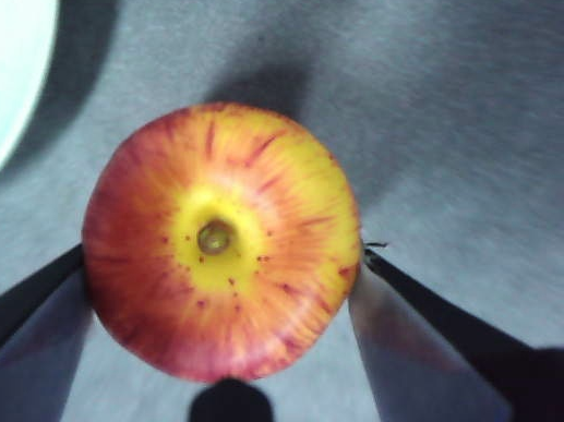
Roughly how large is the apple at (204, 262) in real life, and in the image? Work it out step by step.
Actual size ≈ 6.6 cm
Endpoints: (142, 357), (297, 124)
Apparent size = √((297 − 142)² + (357 − 124)²) = 280 px
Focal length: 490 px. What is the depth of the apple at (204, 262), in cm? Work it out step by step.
Distance = focal length × actual size ÷ apparent size = 490 × 6.6 ÷ 280 = 11.6 cm
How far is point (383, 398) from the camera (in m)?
0.11
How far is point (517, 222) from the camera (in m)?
0.18
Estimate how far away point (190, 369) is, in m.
0.11
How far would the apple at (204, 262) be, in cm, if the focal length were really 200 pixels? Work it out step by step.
Distance = focal length × actual size ÷ apparent size = 200 × 6.6 ÷ 280 = 4.7 cm
